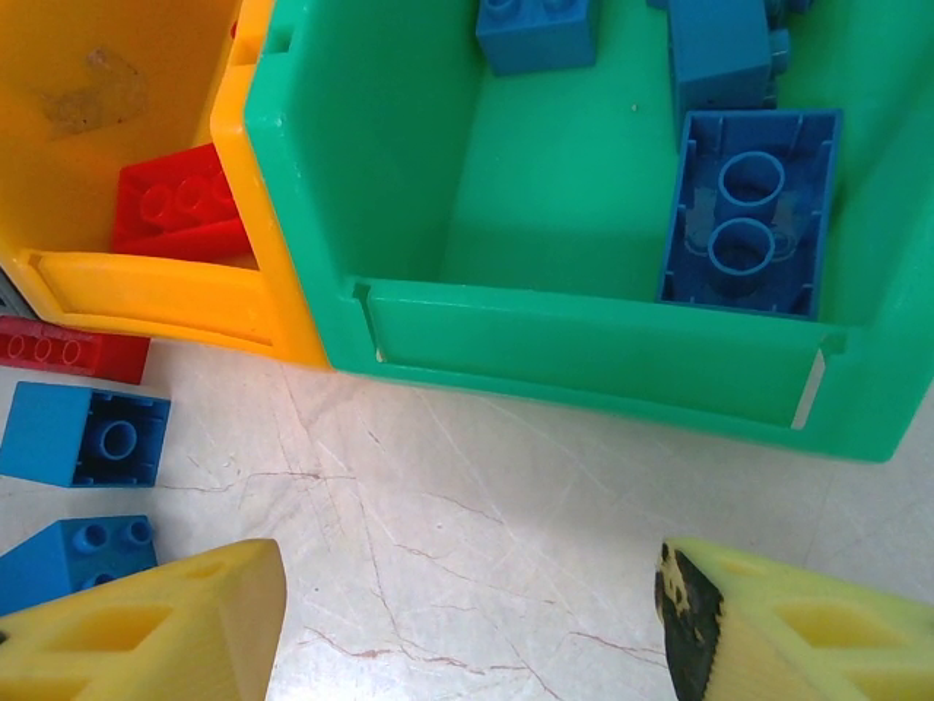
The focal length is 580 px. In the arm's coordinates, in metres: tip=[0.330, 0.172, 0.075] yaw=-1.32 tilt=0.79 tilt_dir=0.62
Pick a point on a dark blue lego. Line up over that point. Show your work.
Dark blue lego: pixel (750, 218)
Going straight down, the gripper lands at: (551, 546)
Gap right in the image ≈ 0.053 m
Gap up in the image ≈ 0.070 m
Image right, in the arm's axes = (cos(yaw), sin(yaw)) = (cos(-1.32), sin(-1.32)) = (0.248, -0.969)
Image up, in the arm's axes = (-sin(yaw), cos(yaw)) = (0.969, 0.248)
Move = gap right · image right + gap up · image up = 0.053 · (0.248, -0.969) + 0.070 · (0.969, 0.248) = (0.081, -0.034) m
New position = tip + move = (0.330, 0.172) + (0.081, -0.034) = (0.411, 0.138) m
Distance to move = √(0.081² + (-0.034)²) = 0.088 m
Already lined up (within 0.02 m)? 0.088 ≥ 0.02, so no
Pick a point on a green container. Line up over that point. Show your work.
Green container: pixel (475, 218)
Going straight down, the gripper lands at: (551, 546)
Gap right in the image ≈ -0.018 m
Gap up in the image ≈ 0.094 m
Image right, in the arm's axes = (cos(yaw), sin(yaw)) = (cos(-1.32), sin(-1.32)) = (0.248, -0.969)
Image up, in the arm's axes = (-sin(yaw), cos(yaw)) = (0.969, 0.248)
Move = gap right · image right + gap up · image up = -0.018 · (0.248, -0.969) + 0.094 · (0.969, 0.248) = (0.087, 0.041) m
New position = tip + move = (0.330, 0.172) + (0.087, 0.041) = (0.417, 0.213) m
Distance to move = √(0.087² + 0.041²) = 0.096 m
Already lined up (within 0.02 m)? 0.096 ≥ 0.02, so no
